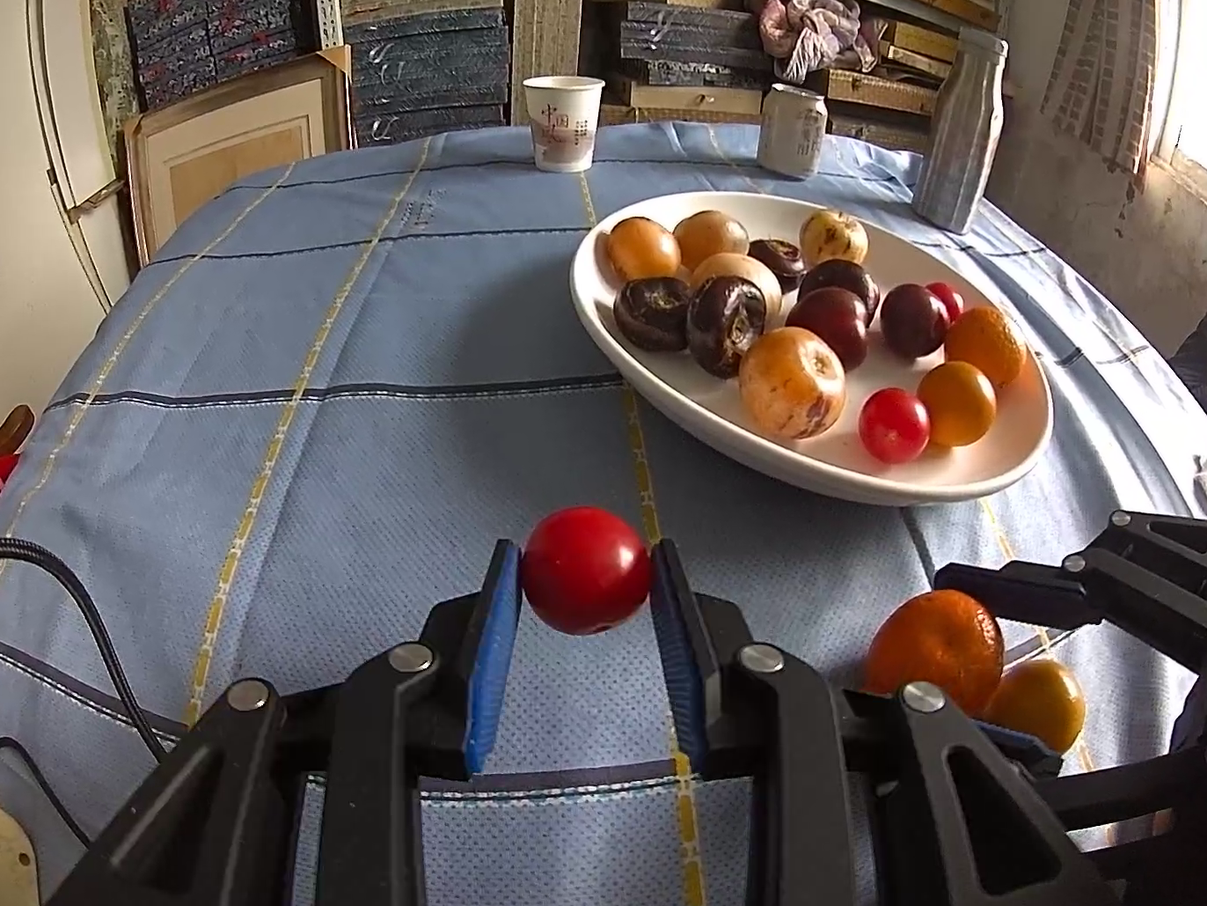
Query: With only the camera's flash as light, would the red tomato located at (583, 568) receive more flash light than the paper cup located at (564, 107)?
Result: yes
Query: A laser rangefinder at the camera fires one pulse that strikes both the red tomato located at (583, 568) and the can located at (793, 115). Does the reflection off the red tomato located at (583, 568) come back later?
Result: no
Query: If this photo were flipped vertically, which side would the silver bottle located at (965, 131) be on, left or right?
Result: right
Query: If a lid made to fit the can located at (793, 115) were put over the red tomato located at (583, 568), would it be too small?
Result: no
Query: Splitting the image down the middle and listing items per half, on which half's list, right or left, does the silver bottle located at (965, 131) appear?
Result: right
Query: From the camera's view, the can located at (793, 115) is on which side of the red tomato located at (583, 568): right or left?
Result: right
